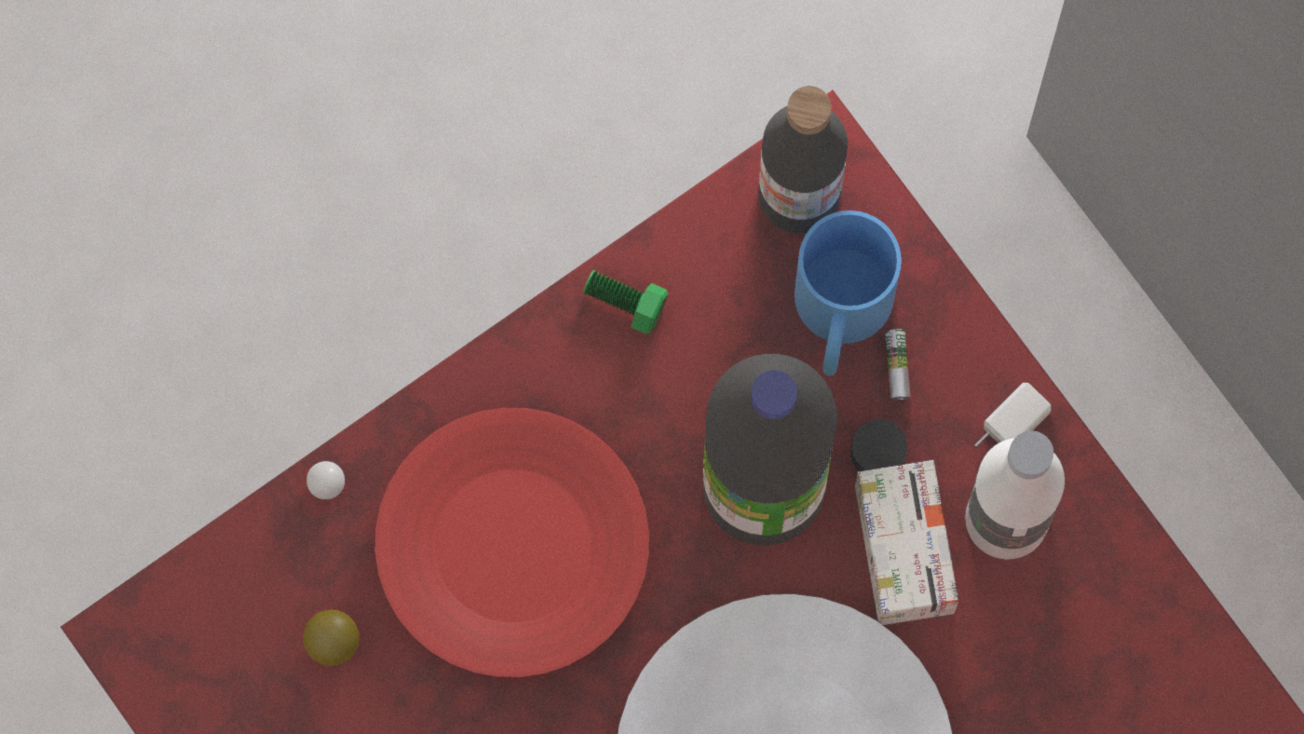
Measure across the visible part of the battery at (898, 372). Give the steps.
Actual size ~ 5.2 cm
Edges: (895, 330), (900, 400)
Size in the image = sqrt((900 - 895)**2 + (400 - 330)**2) = 70 px
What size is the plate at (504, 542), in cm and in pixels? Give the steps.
Actual size ~ 19.5 cm
Edges: (375, 542), (648, 542)
Size in the image = 648 - 375 = 273 px
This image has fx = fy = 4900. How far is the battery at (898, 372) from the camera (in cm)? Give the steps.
Distance from the camera = focal length * actual size / size in the image = 4900 * 5.2 / 70 = 364.0 cm
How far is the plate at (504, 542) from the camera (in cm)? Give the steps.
Distance from the camera = focal length * actual size / size in the image = 4900 * 19.5 / 273 = 350.0 cm
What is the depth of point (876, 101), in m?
4.298
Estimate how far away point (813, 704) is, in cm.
348.7
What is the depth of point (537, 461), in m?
3.522
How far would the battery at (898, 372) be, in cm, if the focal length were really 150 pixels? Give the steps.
Distance from the camera = focal length * actual size / size in the image = 150 * 5.2 / 70 = 11.1 cm
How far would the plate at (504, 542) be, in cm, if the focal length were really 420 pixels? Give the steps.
Distance from the camera = focal length * actual size / size in the image = 420 * 19.5 / 273 = 30.0 cm
